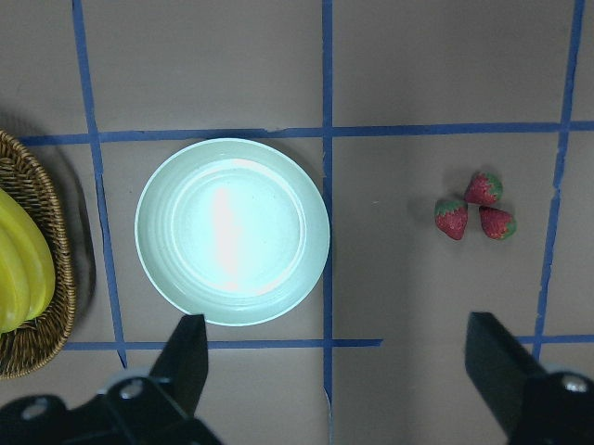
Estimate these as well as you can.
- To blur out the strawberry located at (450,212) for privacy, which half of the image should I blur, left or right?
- right
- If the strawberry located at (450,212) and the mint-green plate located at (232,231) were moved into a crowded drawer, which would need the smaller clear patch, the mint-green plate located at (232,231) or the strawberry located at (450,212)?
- the strawberry
